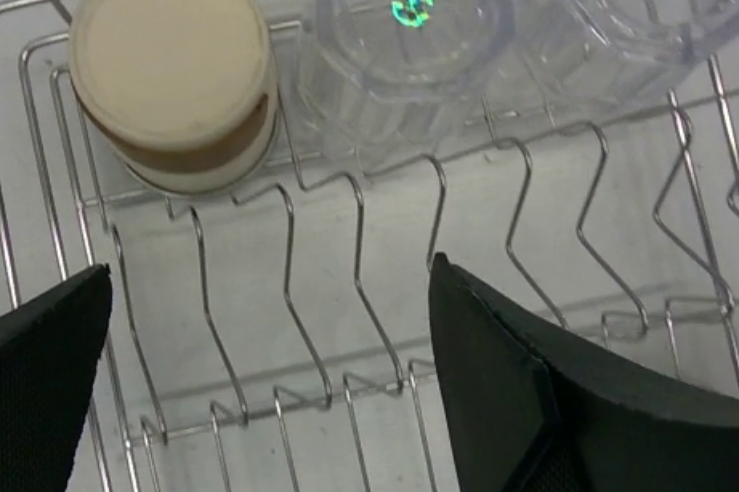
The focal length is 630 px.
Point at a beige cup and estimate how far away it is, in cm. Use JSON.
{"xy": [170, 53], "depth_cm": 19.6}
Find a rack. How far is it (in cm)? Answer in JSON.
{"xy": [226, 342], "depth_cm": 30.1}
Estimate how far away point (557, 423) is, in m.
0.081
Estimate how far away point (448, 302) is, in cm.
13.0
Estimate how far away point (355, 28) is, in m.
0.196
